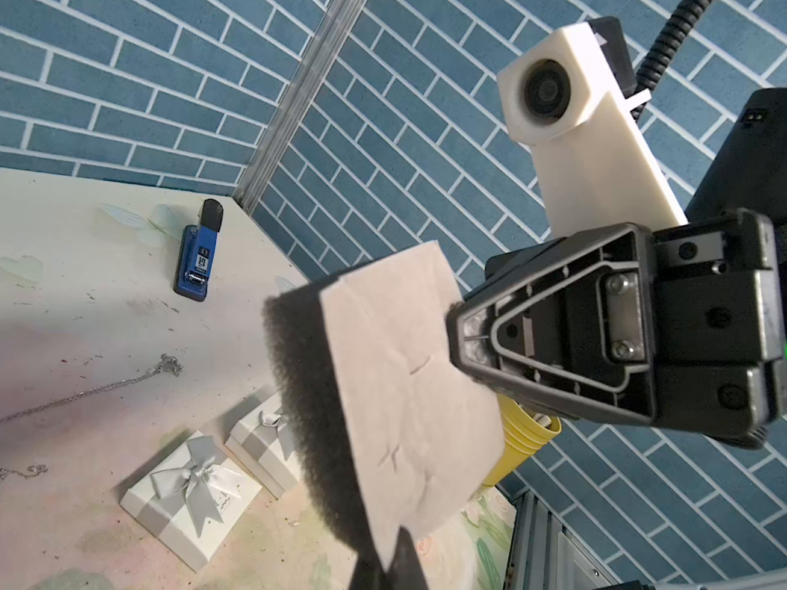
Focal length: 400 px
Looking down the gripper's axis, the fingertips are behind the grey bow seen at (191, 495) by 148 millimetres.
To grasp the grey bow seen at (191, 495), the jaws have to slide left.
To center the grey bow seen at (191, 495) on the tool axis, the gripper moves 146 millimetres left and 168 millimetres down.
